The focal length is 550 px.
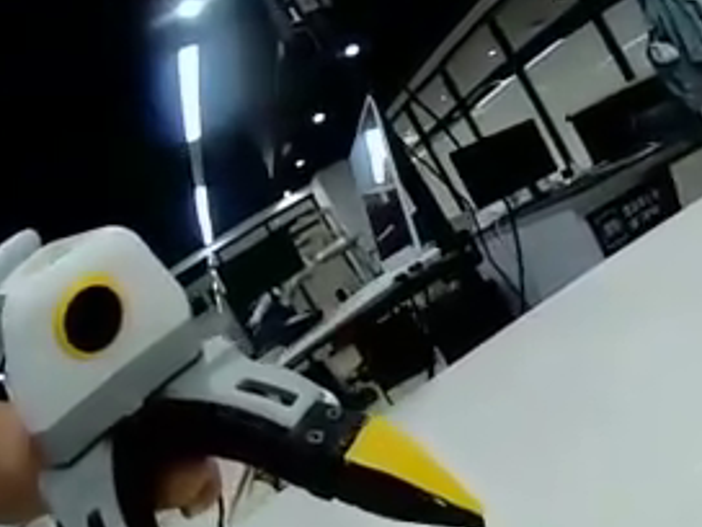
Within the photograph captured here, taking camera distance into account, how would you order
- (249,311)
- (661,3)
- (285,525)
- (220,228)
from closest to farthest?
(285,525) → (661,3) → (249,311) → (220,228)

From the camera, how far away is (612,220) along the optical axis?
74.78 inches

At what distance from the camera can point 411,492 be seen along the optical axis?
156 mm

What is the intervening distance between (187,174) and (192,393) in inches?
176.23

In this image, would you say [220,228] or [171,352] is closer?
[171,352]

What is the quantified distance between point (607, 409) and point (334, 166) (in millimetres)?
4835

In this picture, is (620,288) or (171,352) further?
(620,288)

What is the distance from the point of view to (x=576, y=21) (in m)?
3.248

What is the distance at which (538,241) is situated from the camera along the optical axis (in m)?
2.115

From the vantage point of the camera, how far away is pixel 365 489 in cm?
16.4

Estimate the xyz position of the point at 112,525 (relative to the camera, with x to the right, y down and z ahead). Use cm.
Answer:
(-8.4, 7.8, 15.5)

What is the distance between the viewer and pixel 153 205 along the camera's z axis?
14.727 ft

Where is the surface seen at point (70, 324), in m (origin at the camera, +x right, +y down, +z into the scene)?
(-0.095, 0.014, 0.166)

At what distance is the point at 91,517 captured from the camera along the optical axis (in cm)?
15.9

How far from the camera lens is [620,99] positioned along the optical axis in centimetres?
280.0

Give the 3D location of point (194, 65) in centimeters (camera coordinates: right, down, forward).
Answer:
(-91.8, -112.5, 286.9)

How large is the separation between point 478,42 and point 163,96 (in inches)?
93.30

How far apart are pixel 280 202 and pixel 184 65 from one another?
2.250m

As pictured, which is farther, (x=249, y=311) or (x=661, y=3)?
(x=249, y=311)

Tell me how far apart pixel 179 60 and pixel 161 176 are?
5.287 ft

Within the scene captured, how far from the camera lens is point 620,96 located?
279.3 centimetres

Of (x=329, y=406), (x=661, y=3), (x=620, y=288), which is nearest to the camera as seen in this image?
(x=329, y=406)

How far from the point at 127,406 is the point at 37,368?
41 millimetres
